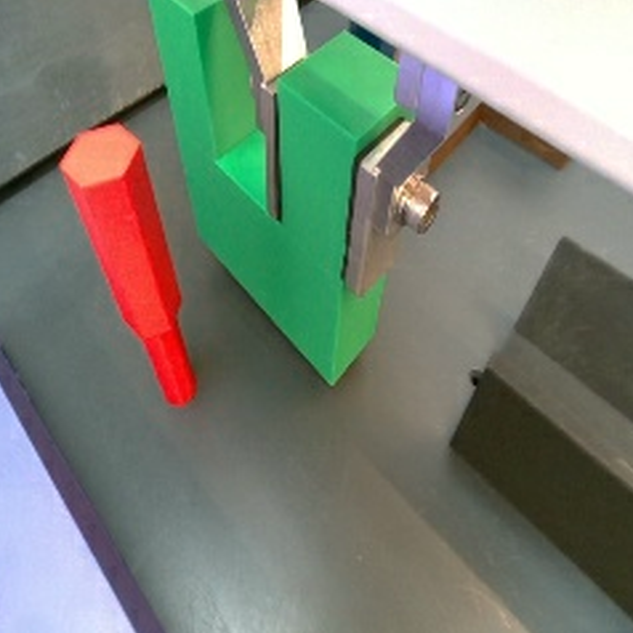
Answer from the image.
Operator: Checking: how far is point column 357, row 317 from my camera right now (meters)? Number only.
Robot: 0.178
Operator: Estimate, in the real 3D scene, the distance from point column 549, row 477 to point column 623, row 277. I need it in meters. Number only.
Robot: 0.082
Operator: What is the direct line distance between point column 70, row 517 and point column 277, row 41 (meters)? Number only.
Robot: 0.124
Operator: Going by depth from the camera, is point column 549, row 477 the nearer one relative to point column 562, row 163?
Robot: Yes.
